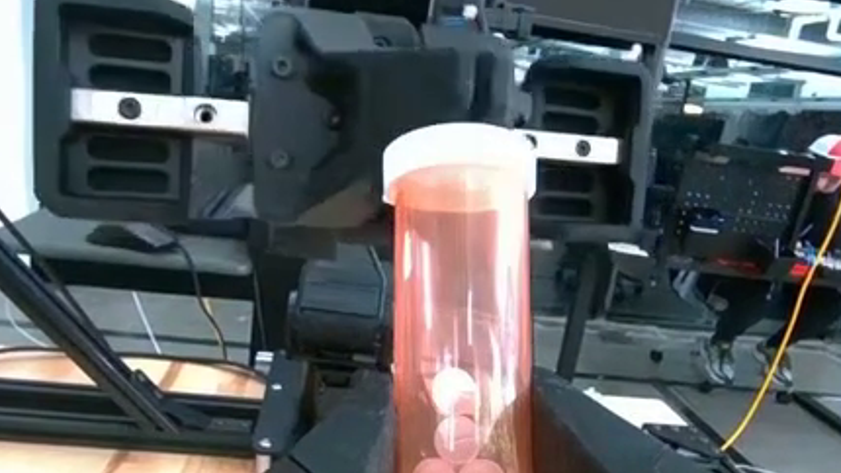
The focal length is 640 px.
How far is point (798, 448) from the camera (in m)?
2.556
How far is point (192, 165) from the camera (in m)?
0.181
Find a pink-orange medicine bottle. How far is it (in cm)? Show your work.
Pixel: (460, 165)
Edge pixels: (396, 331), (531, 331)
Apparent size = 531 - 396 = 135 px
True size ≈ 2.1 cm
Distance from the camera = focal length * true size / apparent size = 640 * 2.1 / 135 = 10.0 cm
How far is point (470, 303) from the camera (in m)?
0.096
